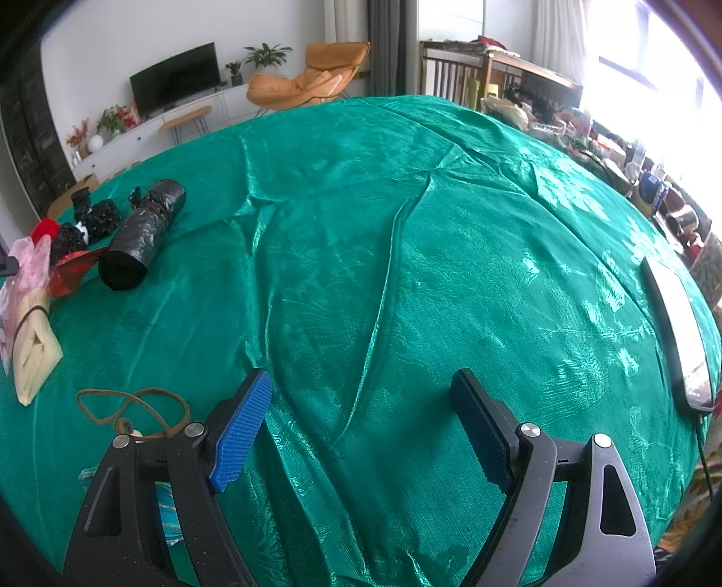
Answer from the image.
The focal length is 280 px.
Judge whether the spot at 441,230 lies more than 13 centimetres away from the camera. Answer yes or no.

Yes

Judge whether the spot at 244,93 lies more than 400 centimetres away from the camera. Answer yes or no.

No

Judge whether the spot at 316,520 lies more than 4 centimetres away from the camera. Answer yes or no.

Yes

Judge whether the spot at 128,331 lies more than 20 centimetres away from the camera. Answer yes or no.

No

